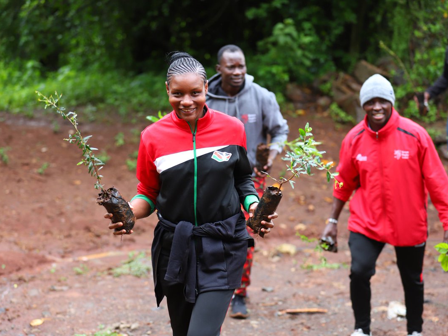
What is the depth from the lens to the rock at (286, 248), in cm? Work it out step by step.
Edges: (276, 247), (296, 251)
Physical span parallel to the image plane ≈ 27.7 cm
Span in pixels = √((296 - 276)² + (251 - 247)²) = 20 px
Focal length ≈ 520 px
Depth = focal length · physical span / span in pixels = 520 · 27.7 / 20 = 720.2 cm
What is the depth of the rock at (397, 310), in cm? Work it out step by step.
Edges: (386, 310), (406, 310)
Physical span parallel to the image plane ≈ 18.7 cm
Span in pixels = 406 - 386 = 20 px
Depth = focal length · physical span / span in pixels = 520 · 18.7 / 20 = 486.2 cm
